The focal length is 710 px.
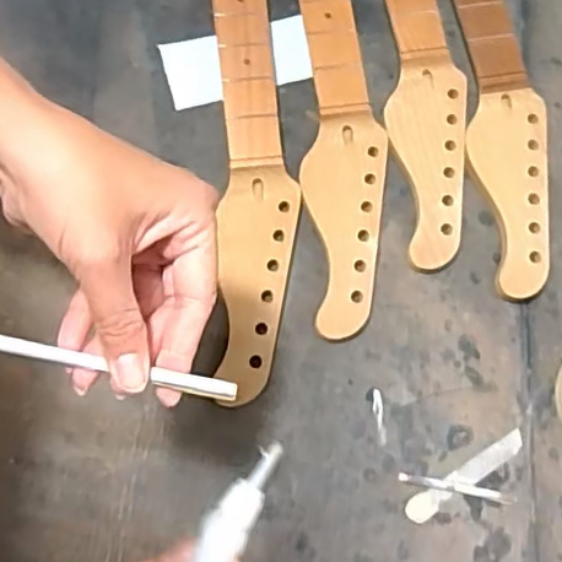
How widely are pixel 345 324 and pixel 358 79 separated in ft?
0.67

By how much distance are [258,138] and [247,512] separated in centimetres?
30.8

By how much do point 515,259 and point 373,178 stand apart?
128mm

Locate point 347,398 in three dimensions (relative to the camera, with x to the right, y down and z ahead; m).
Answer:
(0.051, 0.082, 0.567)

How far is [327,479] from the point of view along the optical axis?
1.828ft

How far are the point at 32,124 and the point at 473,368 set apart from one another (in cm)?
39.1

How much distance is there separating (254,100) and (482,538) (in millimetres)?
368

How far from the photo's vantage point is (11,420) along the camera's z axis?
546 mm

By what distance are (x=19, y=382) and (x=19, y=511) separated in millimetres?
85

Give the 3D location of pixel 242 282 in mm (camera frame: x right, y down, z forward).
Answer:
(-29, -3, 558)

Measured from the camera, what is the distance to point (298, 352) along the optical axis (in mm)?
568

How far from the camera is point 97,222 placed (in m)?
0.31

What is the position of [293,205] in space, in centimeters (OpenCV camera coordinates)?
(1.1, -6.4, 57.4)

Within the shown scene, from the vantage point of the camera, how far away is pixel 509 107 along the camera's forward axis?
59.4 centimetres

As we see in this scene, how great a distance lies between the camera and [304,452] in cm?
55.9

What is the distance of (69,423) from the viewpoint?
1.807 feet

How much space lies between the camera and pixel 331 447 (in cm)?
56.1

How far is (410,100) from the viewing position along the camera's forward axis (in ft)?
1.97
